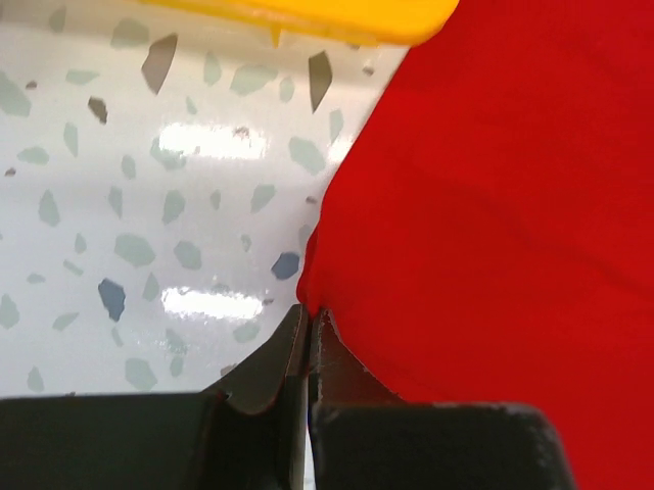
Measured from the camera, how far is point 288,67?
0.608 ft

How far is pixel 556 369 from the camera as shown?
21.0 centimetres

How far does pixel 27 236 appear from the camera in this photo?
0.192 metres

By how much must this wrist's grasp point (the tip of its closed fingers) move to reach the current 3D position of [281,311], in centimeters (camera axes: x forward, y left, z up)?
(5.5, 1.8, -0.8)

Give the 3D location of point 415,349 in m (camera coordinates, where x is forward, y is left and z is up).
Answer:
(0.205, -0.042, -0.052)

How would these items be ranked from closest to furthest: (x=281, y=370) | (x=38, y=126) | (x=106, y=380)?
(x=281, y=370) < (x=38, y=126) < (x=106, y=380)

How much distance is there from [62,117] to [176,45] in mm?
63

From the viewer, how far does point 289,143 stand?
191 mm

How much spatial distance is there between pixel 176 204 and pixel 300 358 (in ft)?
0.423

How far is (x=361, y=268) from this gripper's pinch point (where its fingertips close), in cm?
5.5

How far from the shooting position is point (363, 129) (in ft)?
0.626

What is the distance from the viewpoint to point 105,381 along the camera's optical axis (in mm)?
205

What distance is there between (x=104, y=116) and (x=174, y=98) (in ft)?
0.111

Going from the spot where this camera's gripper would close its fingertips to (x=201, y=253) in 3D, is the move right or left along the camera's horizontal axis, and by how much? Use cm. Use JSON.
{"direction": "left", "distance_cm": 5.7}

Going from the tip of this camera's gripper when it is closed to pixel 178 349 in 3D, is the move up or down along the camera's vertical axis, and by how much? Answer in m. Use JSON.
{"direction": "down", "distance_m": 0.028}

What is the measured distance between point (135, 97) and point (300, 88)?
77 mm

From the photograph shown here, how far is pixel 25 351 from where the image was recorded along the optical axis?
20.1 centimetres

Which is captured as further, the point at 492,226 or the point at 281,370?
the point at 492,226

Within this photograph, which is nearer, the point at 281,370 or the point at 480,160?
the point at 281,370

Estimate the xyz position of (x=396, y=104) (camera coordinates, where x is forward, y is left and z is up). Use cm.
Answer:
(18.9, -3.0, 6.8)

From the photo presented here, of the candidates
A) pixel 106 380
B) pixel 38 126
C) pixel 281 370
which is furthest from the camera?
pixel 106 380

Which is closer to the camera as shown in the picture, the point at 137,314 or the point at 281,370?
the point at 281,370

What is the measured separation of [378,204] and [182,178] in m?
0.095

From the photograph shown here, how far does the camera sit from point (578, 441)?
0.712 feet

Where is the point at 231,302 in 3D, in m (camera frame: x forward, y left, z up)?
(0.202, 0.052, -0.028)

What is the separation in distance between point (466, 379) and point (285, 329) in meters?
0.135

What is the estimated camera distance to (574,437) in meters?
0.217
